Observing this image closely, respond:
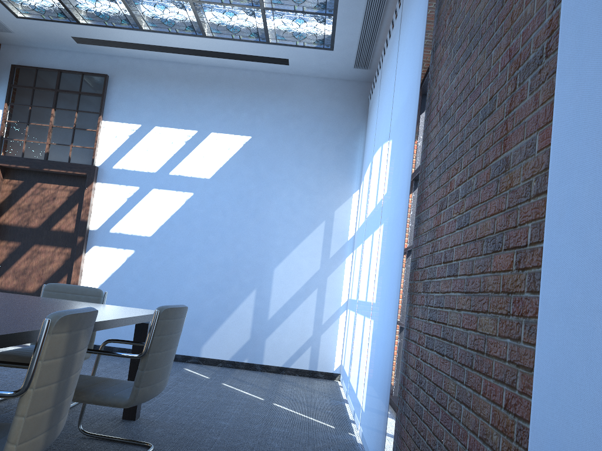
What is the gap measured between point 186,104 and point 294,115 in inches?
58.5

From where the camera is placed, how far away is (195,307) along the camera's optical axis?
683cm

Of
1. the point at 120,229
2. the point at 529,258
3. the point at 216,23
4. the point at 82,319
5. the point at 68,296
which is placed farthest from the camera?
the point at 120,229

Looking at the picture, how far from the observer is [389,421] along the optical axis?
4781mm

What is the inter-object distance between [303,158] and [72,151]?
10.2ft

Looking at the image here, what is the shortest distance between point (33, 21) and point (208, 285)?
391 cm

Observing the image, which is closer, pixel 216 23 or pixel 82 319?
pixel 82 319

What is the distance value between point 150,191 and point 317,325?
2856mm

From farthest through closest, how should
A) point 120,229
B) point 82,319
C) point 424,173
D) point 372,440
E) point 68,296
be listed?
1. point 120,229
2. point 68,296
3. point 372,440
4. point 424,173
5. point 82,319

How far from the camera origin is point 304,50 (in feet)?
20.8

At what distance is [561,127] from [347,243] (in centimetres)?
573

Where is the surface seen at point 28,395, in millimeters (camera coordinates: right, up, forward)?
(-925, -507, 1768)

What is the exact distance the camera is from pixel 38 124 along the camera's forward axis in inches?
276

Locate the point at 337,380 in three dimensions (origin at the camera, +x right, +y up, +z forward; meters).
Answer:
(0.47, -1.73, 6.71)

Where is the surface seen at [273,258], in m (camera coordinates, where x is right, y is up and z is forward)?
(-0.36, -0.16, 6.87)

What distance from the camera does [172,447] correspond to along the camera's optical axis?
3.36 meters

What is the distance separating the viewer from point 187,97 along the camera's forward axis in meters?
7.08

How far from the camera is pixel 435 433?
2.17 metres

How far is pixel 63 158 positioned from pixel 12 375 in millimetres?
3217

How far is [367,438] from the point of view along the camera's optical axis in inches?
142

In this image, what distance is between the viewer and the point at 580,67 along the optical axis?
109cm

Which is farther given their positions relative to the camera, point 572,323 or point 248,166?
point 248,166

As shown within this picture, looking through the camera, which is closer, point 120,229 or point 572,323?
point 572,323
